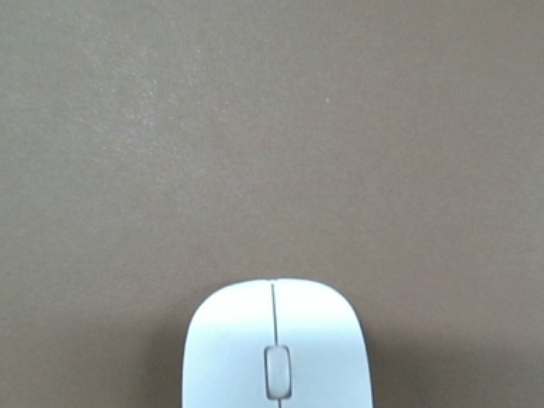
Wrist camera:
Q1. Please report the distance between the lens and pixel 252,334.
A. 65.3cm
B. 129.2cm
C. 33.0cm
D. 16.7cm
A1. D.

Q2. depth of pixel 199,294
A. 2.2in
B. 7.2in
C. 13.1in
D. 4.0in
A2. B.

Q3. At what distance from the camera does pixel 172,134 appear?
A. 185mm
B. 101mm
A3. A.

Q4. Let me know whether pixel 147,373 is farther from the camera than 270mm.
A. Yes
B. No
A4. B.

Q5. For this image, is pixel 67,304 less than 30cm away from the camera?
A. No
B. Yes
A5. B.

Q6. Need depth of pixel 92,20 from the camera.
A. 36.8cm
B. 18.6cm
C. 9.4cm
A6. B.

